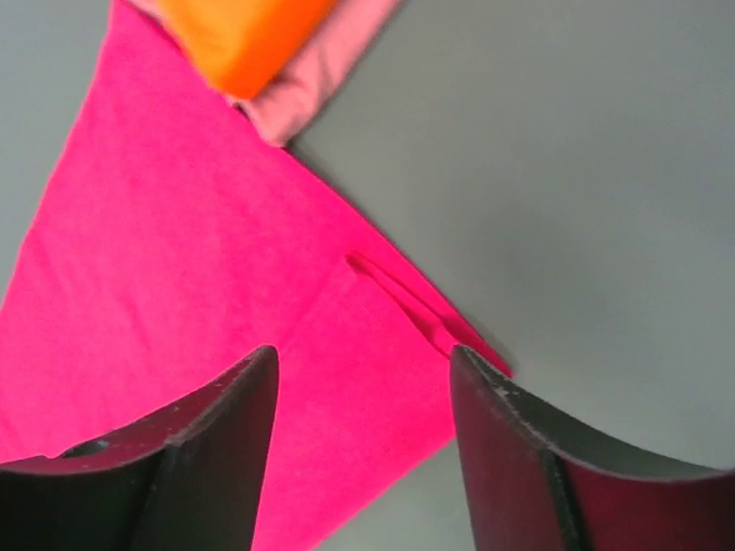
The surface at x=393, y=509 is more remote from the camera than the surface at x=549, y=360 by 4.9 cm.
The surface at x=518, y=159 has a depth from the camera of 21.6 cm.
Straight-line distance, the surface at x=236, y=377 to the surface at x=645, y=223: 17.1 cm.
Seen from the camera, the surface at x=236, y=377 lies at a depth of 10.9 cm.
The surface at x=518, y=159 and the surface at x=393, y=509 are 19.5 cm apart.
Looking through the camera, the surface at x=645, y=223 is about 19.5 cm away.
